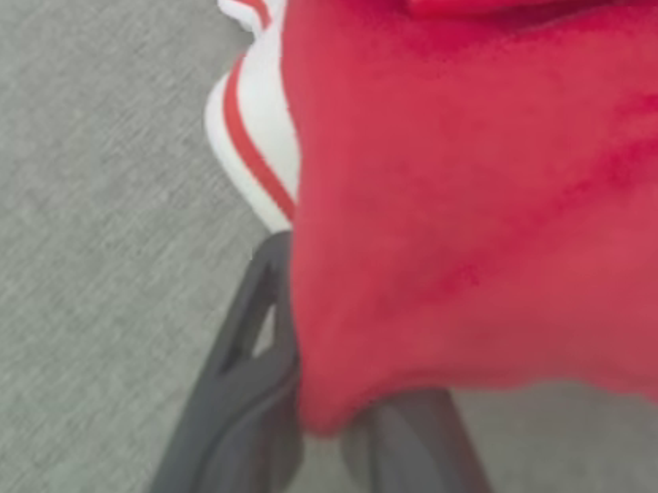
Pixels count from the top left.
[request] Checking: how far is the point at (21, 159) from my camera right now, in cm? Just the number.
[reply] 22.0
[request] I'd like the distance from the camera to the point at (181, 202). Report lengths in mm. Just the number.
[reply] 204
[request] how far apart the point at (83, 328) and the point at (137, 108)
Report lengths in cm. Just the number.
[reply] 6.4
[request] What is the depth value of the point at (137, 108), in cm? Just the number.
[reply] 21.8
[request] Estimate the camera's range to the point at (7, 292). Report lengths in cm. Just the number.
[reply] 20.3
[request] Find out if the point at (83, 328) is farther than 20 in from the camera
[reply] No
